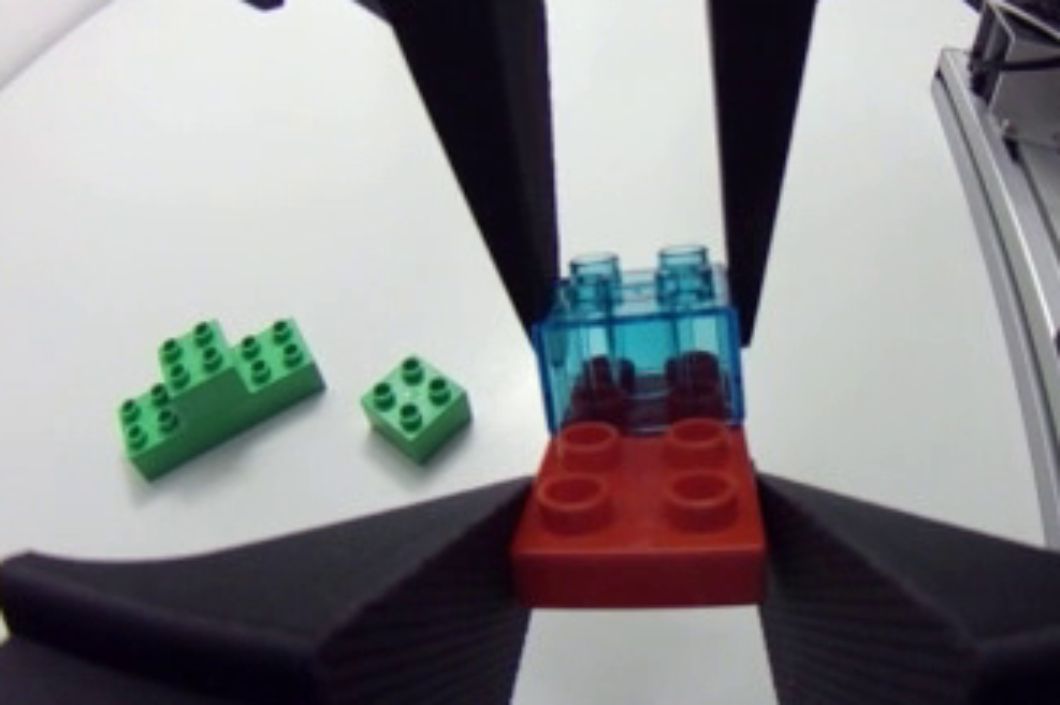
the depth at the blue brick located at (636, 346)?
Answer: 4.7 inches
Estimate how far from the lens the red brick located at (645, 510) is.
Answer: 3.7 inches
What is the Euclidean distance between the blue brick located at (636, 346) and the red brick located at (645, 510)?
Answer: 1.3 inches
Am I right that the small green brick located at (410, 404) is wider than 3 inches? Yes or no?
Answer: no
